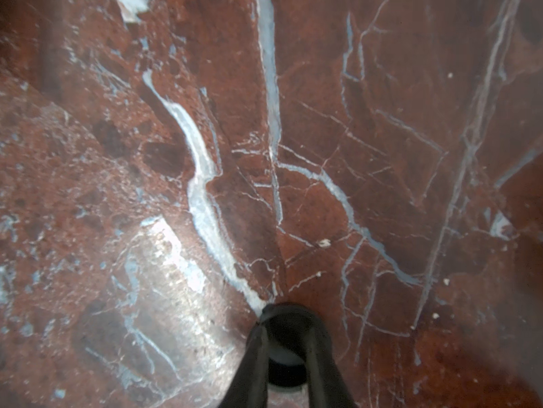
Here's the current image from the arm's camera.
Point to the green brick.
not in this picture
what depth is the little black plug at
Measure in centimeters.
10.0cm
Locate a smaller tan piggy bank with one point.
not in the image
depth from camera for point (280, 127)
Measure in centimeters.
9.5cm
